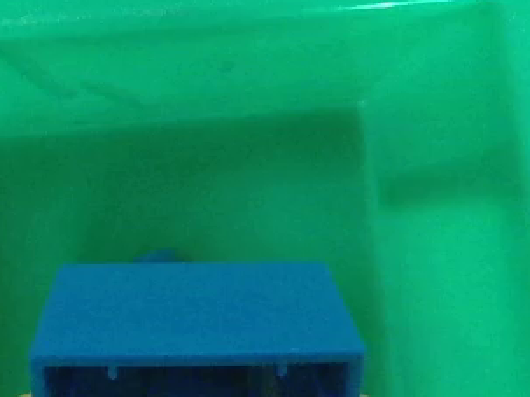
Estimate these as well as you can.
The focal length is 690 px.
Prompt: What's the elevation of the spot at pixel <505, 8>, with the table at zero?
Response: 7.9 cm.

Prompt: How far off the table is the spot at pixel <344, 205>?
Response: 0.0 cm.

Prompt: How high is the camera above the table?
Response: 17.6 cm.

